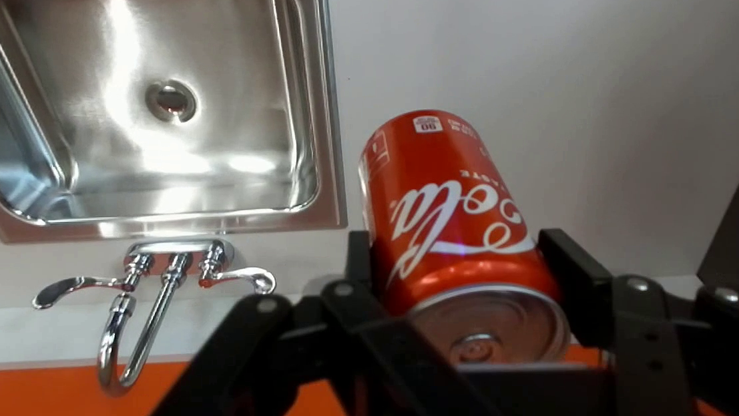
depth reading for pixel [563, 181] ... 64 centimetres.
pixel [629, 59] camera depth ... 55 centimetres.
nearer item, pixel [677, 61] vs pixel [54, 107] ... Pixel [677, 61].
